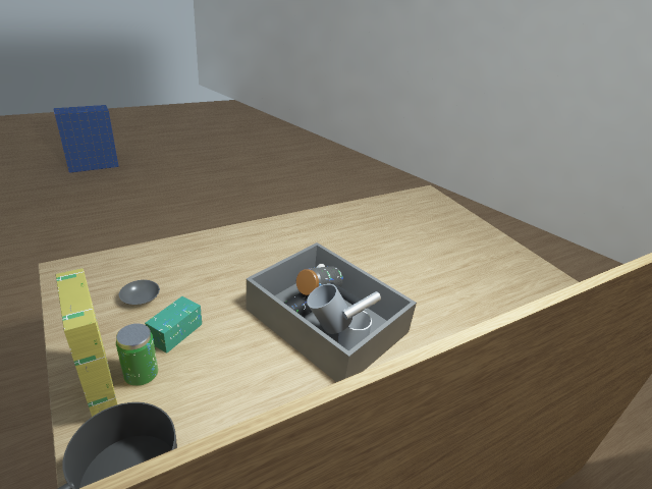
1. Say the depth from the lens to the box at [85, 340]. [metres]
0.90 metres
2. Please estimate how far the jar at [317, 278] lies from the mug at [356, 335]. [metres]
0.20 metres
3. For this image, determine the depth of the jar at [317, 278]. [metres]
1.30 metres
